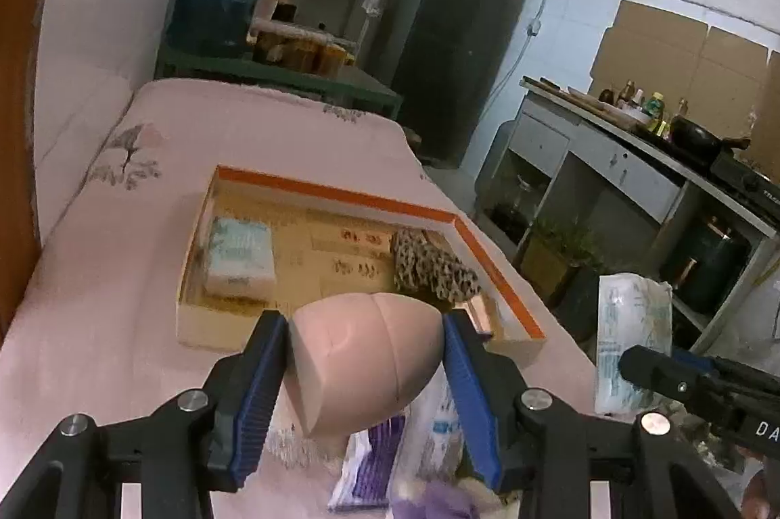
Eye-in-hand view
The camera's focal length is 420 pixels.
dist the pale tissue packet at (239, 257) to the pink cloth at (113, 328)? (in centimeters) About 10.9 centimeters
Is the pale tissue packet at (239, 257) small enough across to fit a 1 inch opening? No
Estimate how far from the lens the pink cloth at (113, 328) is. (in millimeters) About 236 millimeters
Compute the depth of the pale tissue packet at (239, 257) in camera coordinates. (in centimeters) About 30.1 centimeters
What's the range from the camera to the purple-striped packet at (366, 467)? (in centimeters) About 18.1 centimeters
